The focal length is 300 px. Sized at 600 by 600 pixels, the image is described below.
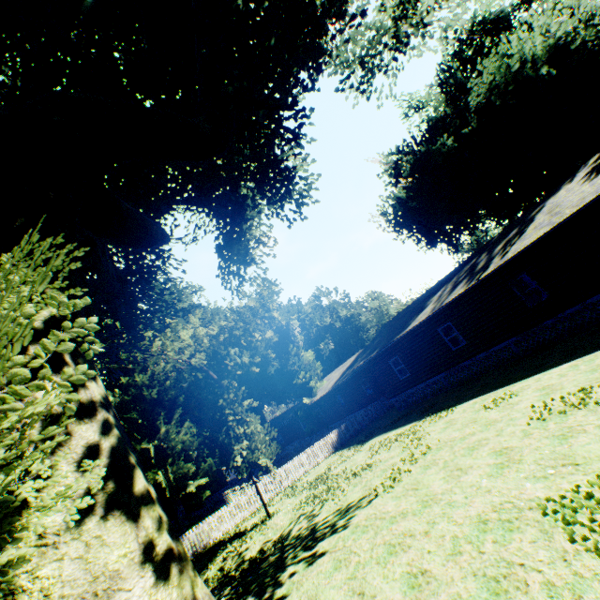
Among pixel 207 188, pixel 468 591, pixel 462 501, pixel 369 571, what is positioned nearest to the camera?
pixel 468 591

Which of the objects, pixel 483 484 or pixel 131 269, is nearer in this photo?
pixel 483 484

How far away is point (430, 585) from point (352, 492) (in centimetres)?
761

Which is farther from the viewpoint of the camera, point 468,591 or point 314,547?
point 314,547

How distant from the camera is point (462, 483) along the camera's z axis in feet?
23.0

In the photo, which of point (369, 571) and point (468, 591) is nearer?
point (468, 591)

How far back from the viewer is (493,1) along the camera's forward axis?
28.8 meters

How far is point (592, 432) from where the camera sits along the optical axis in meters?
5.92

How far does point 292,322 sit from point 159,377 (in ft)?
59.0

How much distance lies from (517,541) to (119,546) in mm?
5610

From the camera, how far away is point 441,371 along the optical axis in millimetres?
19922

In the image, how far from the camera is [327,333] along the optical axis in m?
49.5

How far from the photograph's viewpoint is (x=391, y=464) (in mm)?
11609

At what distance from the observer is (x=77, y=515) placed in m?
1.84

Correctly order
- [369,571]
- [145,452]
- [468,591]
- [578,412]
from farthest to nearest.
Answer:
[145,452]
[578,412]
[369,571]
[468,591]

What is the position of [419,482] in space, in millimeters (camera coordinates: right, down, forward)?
(3374, 5147, 8469)

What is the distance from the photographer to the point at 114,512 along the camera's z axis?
418 centimetres

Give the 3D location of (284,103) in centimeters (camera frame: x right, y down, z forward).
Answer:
(-81, -1029, 1572)

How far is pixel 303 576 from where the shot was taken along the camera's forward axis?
7.27 m

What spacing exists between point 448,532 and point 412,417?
13.5 metres

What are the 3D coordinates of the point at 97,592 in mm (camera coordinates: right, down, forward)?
(-2389, 3453, 3547)

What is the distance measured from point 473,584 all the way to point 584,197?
50.3 ft

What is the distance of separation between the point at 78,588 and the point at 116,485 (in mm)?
1146
